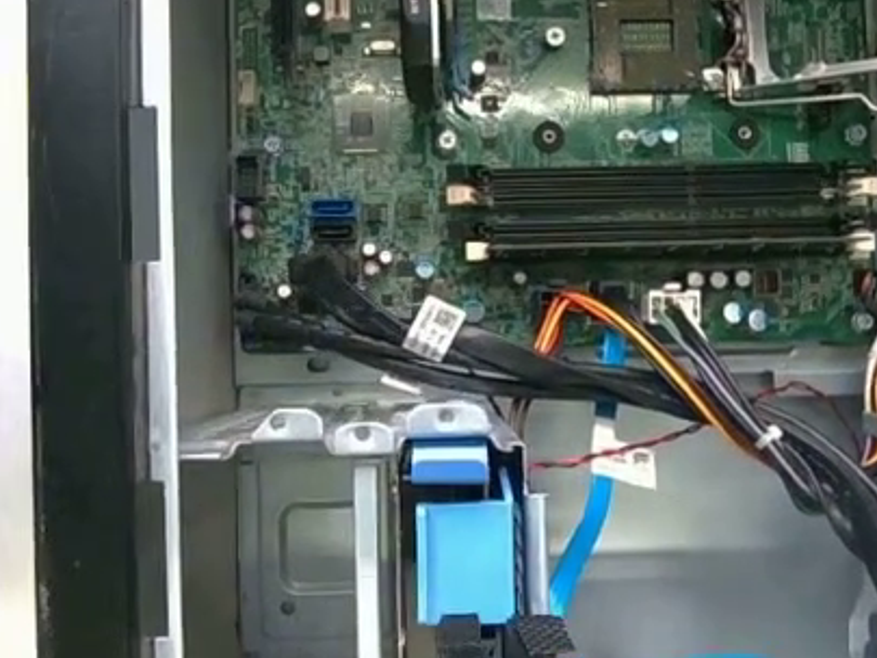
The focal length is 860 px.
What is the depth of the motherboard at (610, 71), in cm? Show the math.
Physical size ≈ 21.8 cm
Endpoints: (237, 71), (823, 71)
Size in the image = 823 - 237 = 586 px
Distance = focal length × physical size / size in the image = 860 × 21.8 / 586 = 32.0 cm
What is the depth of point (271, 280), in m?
0.324
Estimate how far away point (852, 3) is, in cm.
33.0
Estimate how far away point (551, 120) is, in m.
0.329
